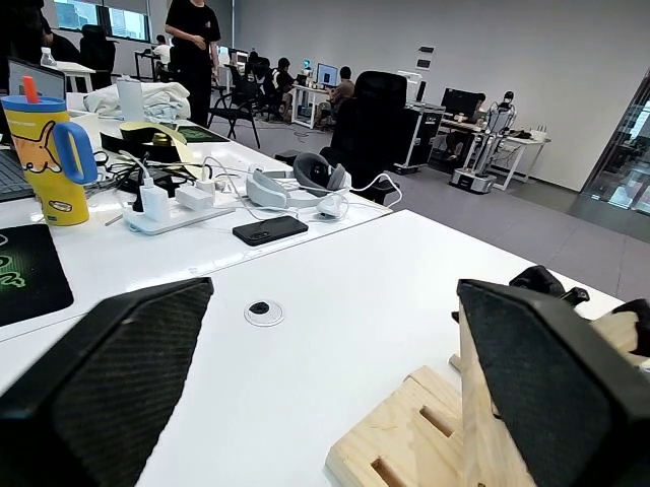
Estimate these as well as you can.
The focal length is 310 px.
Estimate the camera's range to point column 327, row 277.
about 55.9 centimeters

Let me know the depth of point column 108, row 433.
about 5.4 centimeters

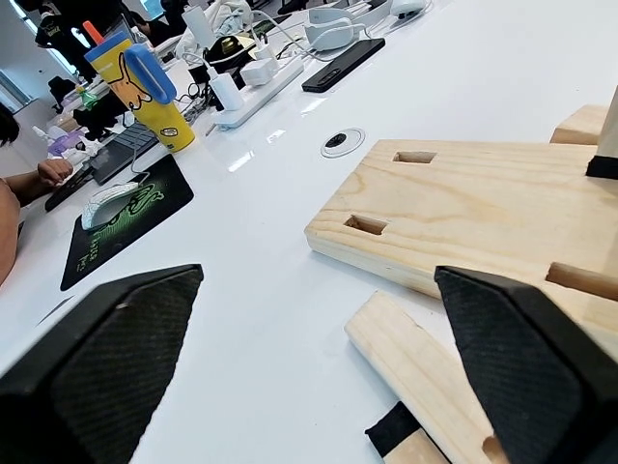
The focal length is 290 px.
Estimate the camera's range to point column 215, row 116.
about 61.4 centimeters

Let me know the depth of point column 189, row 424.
about 21.1 centimeters

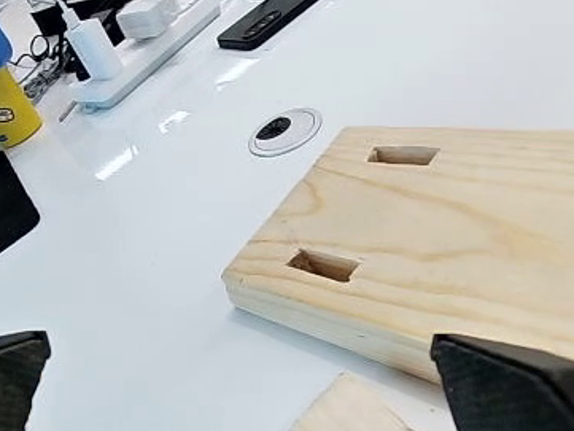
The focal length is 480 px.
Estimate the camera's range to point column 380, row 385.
about 20.2 centimeters

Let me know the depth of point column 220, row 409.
about 21.7 centimeters

